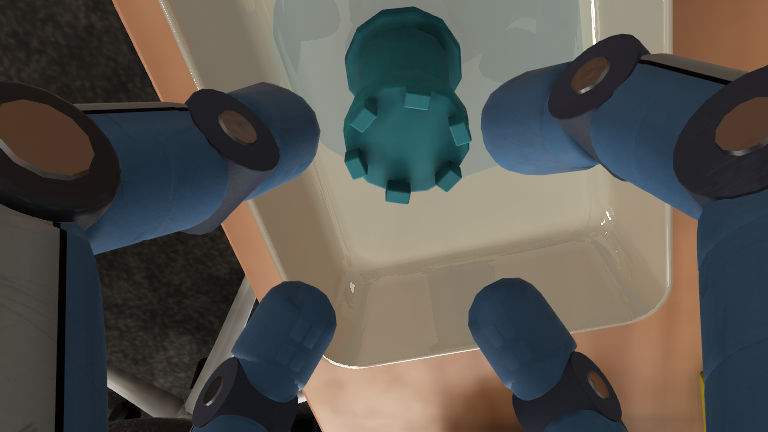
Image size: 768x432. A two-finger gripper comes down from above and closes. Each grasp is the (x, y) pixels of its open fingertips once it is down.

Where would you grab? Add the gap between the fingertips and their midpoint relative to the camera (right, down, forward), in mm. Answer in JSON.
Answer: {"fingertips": [[308, 101], [500, 90]], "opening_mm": 53, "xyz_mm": [6, -33, 187]}

